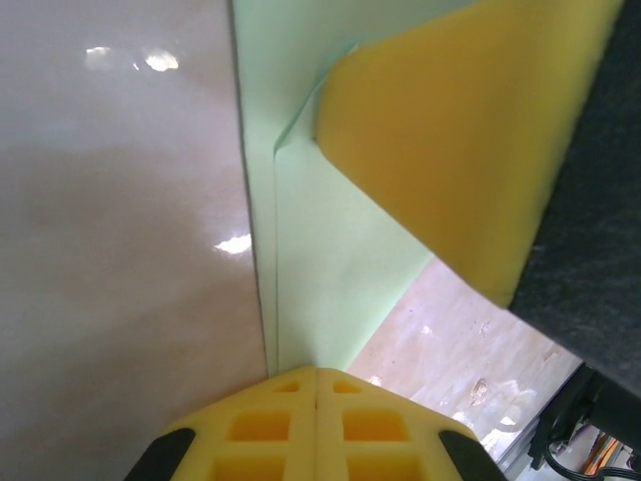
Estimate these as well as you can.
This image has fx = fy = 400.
what is distance of the spot at pixel (403, 253) to the camera Answer: 10.0 cm
Who is nearer to the camera, the spot at pixel (321, 27) or the spot at pixel (496, 107)? Answer: the spot at pixel (496, 107)
Camera distance of the spot at pixel (141, 382)? Answer: 6.6 cm
What depth would a depth sensor at the camera report for the spot at pixel (241, 273)? Answer: 7.1 cm
Tell me how far into the scene the spot at pixel (314, 177) sits, measured from the camera. Answer: 7.2 cm
From the camera, how far is the spot at pixel (121, 336)? Answer: 6.1 cm
Any idea how far the spot at pixel (121, 336) is from the spot at pixel (321, 27)? Answer: 5.7 cm
